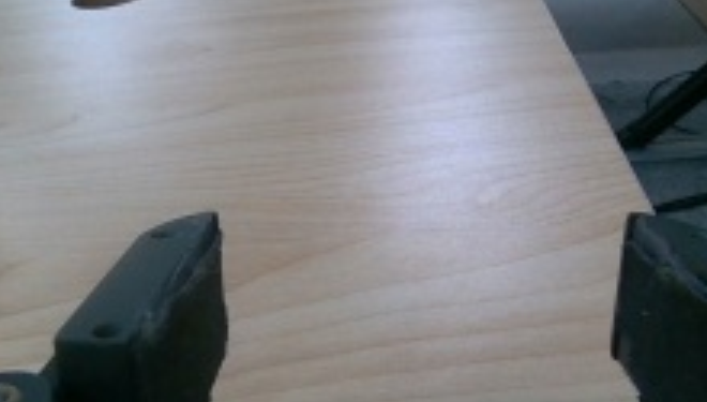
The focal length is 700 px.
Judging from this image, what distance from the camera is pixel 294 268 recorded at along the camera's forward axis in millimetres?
208

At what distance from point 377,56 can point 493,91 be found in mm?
63

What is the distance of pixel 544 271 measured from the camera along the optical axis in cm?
19.5

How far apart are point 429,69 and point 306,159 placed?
7.9 cm

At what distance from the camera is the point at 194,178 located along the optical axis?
0.25 meters

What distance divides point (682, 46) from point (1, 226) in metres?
1.35

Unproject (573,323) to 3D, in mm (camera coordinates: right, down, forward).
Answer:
(57, 32, 179)

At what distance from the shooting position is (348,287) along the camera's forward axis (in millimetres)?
199

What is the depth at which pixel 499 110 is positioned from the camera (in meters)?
0.27

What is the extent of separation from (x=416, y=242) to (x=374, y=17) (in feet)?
0.59

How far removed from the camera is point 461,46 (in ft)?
1.03

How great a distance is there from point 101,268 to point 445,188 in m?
0.11

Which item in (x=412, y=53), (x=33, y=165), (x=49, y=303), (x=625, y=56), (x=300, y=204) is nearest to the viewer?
(x=49, y=303)

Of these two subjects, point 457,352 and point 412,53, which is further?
point 412,53

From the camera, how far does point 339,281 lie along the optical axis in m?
0.20

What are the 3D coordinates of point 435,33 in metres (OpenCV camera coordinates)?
(0.038, -0.078, 0.328)

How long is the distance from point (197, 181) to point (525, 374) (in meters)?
0.14

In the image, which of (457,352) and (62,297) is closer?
(457,352)

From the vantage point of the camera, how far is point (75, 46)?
368mm

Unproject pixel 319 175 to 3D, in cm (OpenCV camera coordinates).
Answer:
(-1.2, -0.9, 24.7)

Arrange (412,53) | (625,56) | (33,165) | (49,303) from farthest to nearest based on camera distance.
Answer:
1. (625,56)
2. (412,53)
3. (33,165)
4. (49,303)

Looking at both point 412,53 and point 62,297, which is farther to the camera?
point 412,53

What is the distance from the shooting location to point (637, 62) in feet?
4.26
